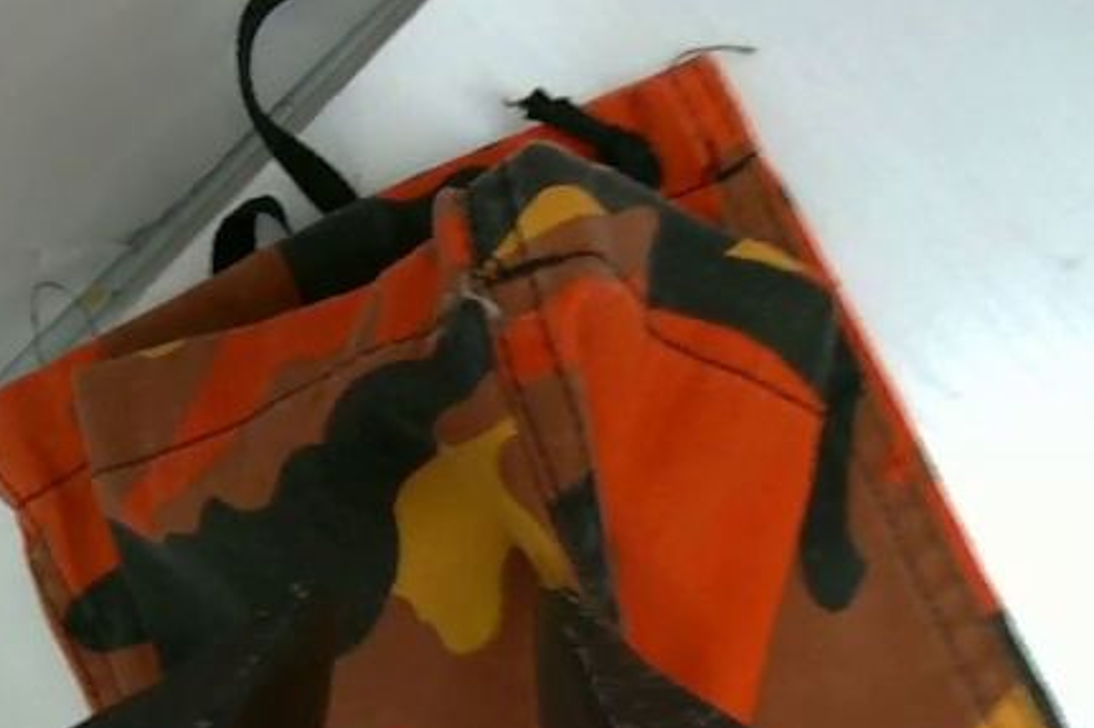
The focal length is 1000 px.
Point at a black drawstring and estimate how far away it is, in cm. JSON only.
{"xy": [628, 150], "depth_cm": 19.1}
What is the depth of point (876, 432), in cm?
19.1
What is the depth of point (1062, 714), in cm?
19.2
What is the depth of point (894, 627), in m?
0.193
